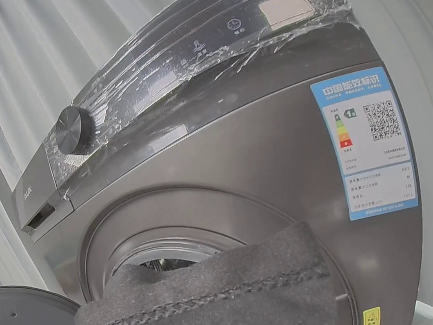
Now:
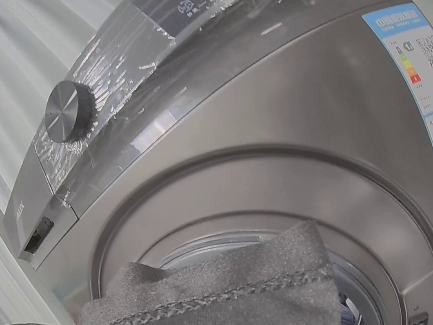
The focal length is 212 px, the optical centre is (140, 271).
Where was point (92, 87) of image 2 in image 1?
[93, 115]
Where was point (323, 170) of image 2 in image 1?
[252, 207]
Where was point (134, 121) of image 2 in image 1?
[120, 150]
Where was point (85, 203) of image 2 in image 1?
[81, 199]
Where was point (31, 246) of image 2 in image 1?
[33, 223]
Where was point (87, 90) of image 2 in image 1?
[89, 117]
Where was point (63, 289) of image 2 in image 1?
[54, 258]
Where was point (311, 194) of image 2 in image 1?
[241, 222]
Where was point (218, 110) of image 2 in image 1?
[180, 153]
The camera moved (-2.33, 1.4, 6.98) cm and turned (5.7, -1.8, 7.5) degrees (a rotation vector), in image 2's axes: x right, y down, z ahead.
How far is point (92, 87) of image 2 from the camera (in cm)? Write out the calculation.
Match in image 1: (93, 115)
Lens distortion: too large to triangulate
Estimated depth ~ 14.4 cm
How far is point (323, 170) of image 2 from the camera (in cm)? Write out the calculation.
Match in image 1: (252, 207)
Lens distortion: too large to triangulate
Estimated depth ~ 10.5 cm
